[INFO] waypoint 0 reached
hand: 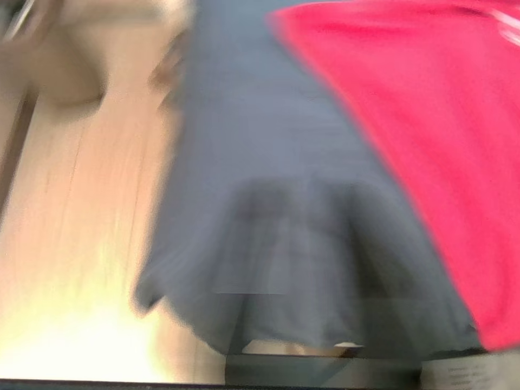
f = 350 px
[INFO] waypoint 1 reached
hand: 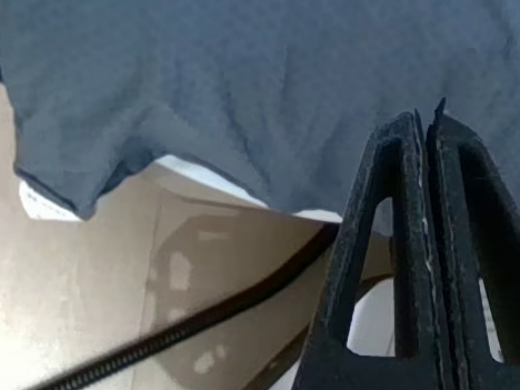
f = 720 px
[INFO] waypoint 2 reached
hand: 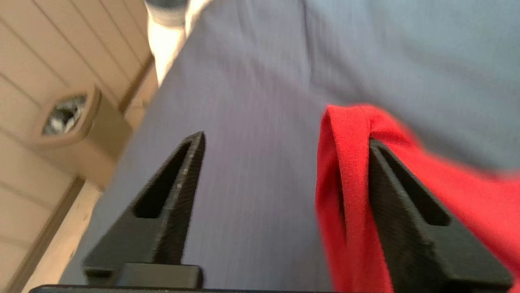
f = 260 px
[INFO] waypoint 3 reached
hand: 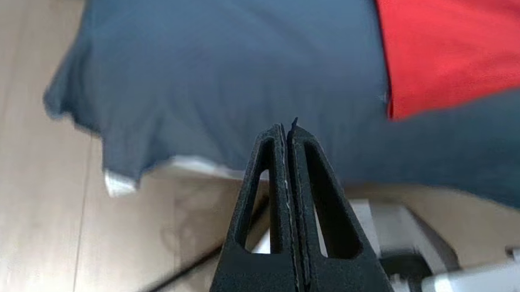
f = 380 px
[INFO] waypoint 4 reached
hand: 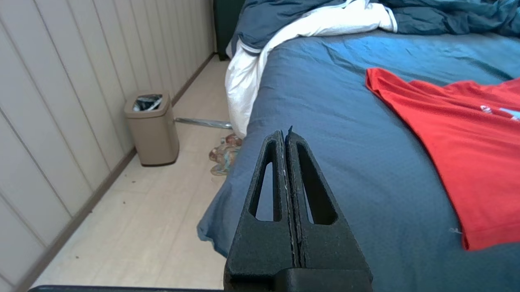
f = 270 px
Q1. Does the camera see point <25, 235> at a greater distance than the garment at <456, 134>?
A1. Yes

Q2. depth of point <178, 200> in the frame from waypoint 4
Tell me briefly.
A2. 1116 millimetres, roughly.

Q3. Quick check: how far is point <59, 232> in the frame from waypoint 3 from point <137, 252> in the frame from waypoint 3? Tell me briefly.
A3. About 173 millimetres apart.

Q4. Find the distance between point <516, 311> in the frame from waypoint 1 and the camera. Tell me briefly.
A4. Close to 91 millimetres.

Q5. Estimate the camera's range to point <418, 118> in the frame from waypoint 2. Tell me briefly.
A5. 195 millimetres or so.

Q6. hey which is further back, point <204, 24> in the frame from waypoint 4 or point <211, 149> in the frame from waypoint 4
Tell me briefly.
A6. Point <204, 24> in the frame from waypoint 4, I'd say.

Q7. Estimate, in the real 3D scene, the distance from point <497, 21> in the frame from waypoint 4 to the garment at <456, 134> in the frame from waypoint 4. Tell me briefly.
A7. Around 906 millimetres.

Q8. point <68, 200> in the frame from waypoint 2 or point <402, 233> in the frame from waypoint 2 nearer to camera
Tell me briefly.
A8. Point <402, 233> in the frame from waypoint 2 is the nearer one.

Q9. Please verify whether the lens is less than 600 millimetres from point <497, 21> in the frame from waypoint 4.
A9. No

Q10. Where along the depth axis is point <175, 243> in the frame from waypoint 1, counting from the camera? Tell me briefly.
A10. I'd say 863 millimetres.

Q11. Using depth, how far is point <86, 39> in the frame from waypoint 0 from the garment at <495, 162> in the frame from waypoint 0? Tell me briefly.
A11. I get 1290 millimetres.

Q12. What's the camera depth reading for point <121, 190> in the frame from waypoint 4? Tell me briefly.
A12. The camera is 1147 millimetres from point <121, 190> in the frame from waypoint 4.

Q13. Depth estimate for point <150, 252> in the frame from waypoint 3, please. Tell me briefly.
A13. 840 millimetres, roughly.

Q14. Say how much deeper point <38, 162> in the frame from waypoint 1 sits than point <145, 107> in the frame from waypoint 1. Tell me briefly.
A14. Point <38, 162> in the frame from waypoint 1 is 99 millimetres farther back.

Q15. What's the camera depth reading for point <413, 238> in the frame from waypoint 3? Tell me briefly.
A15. About 714 millimetres from the camera.

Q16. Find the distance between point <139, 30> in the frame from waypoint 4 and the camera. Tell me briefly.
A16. That's 1271 millimetres.

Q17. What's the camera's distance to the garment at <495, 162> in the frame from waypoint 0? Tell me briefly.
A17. 306 millimetres, roughly.

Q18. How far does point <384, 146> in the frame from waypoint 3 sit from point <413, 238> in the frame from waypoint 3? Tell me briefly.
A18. Around 275 millimetres, point to point.

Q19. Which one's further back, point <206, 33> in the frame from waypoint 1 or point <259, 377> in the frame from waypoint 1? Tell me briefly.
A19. That's point <259, 377> in the frame from waypoint 1.

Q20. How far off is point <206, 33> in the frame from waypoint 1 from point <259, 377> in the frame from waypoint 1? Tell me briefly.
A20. Estimated: 406 millimetres.

